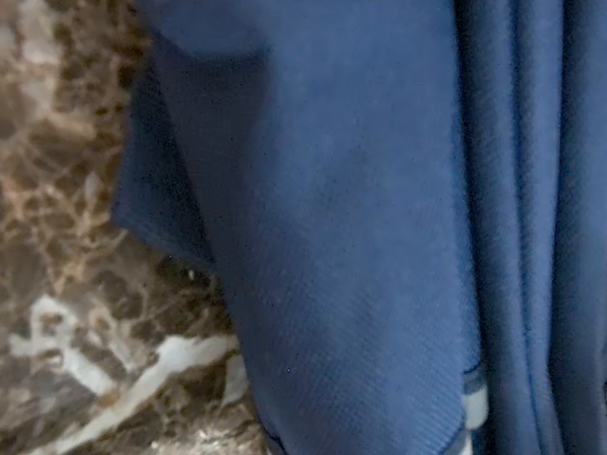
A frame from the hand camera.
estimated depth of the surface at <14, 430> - 0.08 metres
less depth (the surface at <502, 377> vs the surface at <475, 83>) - the surface at <475, 83>
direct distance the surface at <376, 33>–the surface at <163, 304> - 0.06 metres
